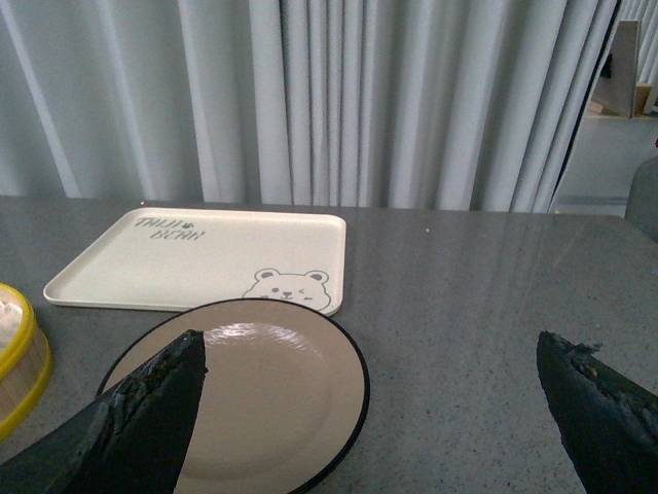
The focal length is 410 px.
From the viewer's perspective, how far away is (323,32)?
23.37 inches

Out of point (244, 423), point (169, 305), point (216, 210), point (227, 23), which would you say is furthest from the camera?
point (216, 210)

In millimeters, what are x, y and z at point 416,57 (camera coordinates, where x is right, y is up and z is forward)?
(133, 296, 620)

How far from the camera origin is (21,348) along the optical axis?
1.142 feet

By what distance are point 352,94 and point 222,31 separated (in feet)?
0.721

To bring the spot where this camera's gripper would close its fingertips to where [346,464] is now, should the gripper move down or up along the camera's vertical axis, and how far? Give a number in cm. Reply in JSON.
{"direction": "down", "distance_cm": 14.5}

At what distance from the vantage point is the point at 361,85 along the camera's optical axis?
64.1cm

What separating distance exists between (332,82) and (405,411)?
0.492m

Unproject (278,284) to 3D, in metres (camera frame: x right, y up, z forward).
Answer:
(-0.066, -0.042, 0.533)

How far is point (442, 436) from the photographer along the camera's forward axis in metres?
0.344

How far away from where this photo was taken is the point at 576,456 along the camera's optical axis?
86 millimetres

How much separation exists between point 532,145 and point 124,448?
2.443 ft

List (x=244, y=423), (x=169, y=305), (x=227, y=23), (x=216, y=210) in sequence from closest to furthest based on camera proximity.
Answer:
(x=244, y=423) → (x=169, y=305) → (x=227, y=23) → (x=216, y=210)

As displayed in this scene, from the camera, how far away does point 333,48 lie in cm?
60.8

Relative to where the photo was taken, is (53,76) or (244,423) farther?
(53,76)

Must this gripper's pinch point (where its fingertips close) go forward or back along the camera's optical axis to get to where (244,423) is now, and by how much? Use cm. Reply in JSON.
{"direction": "forward", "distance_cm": 24.3}

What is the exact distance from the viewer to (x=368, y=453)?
1.082ft

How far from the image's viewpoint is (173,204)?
0.756 m

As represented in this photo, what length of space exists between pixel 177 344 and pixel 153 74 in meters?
0.699

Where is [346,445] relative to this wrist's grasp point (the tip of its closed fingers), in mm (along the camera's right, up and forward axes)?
(5, -120, 200)

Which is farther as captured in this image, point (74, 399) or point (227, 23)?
point (227, 23)

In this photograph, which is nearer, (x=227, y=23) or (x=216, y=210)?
(x=227, y=23)

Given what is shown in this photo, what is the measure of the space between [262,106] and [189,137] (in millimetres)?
163

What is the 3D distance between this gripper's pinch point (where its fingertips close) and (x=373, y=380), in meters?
0.316

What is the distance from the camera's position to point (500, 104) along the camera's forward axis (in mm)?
669

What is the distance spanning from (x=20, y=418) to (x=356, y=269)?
0.396 metres

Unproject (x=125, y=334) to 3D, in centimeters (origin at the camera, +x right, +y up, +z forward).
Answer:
(-22.3, -9.1, 44.6)
